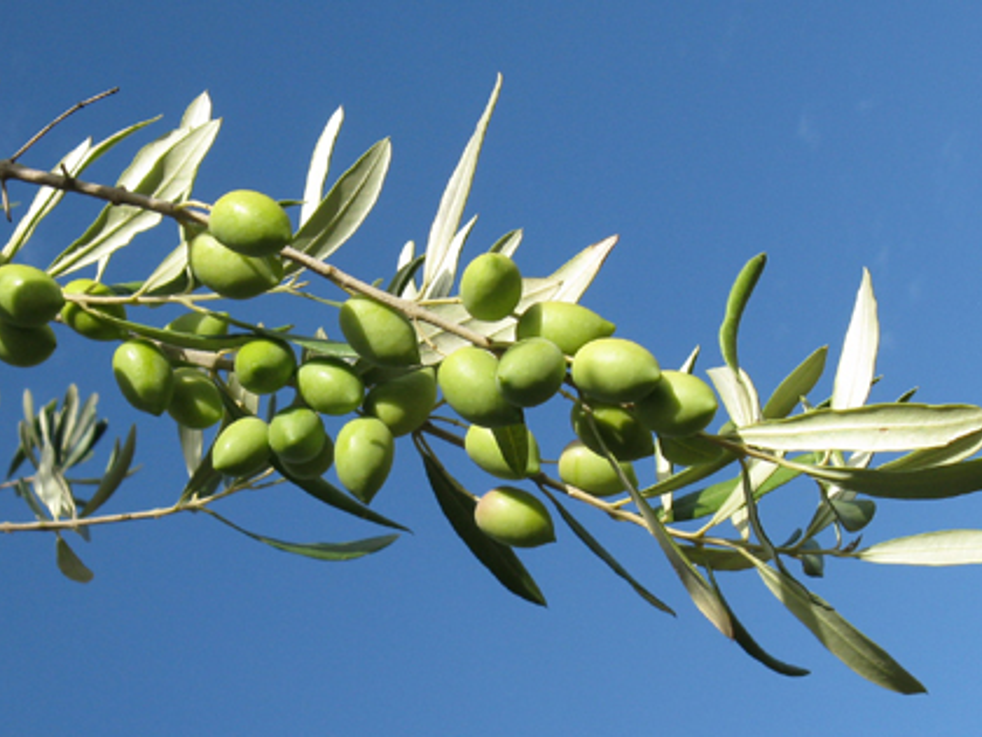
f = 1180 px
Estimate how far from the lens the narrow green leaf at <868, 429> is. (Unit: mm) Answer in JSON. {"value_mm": 251}
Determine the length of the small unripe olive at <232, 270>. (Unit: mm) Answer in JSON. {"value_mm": 22}
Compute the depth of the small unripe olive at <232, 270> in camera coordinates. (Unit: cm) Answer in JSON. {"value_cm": 27.5}
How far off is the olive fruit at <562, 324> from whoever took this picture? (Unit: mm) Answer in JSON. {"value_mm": 262}
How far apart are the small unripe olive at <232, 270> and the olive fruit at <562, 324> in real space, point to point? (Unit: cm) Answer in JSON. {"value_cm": 7.7}
